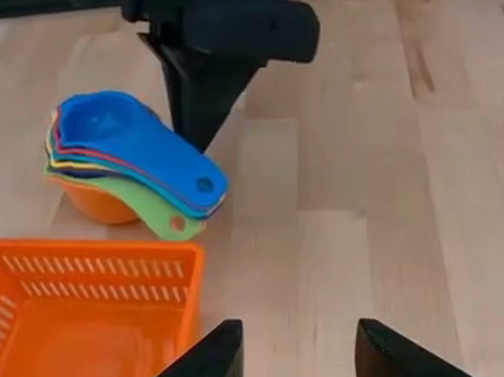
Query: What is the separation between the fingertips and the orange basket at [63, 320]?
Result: That's about 26.0 centimeters.
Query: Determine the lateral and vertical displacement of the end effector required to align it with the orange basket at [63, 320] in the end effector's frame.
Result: It's 13.5 centimeters to the left and 10.1 centimeters down in the gripper's frame.
